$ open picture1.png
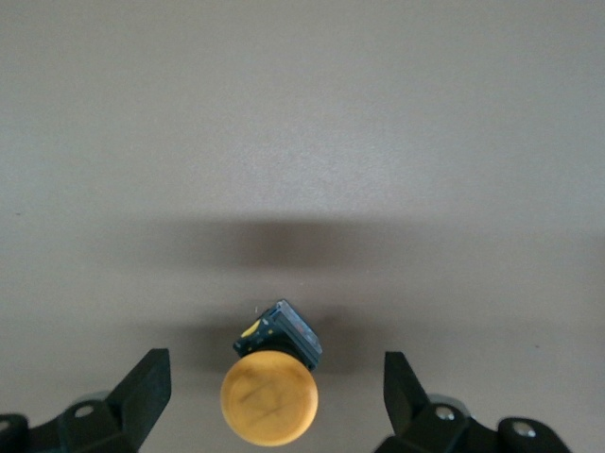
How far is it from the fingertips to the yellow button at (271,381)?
The fingertips are 2.4 cm from the yellow button at (271,381).
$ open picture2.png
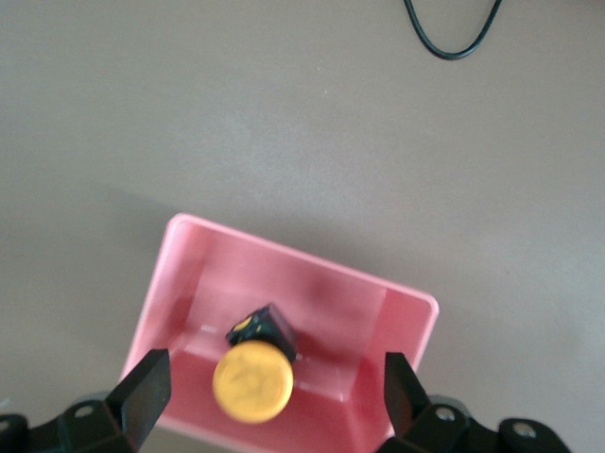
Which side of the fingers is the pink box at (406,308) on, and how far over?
Probably 7.1 cm right.
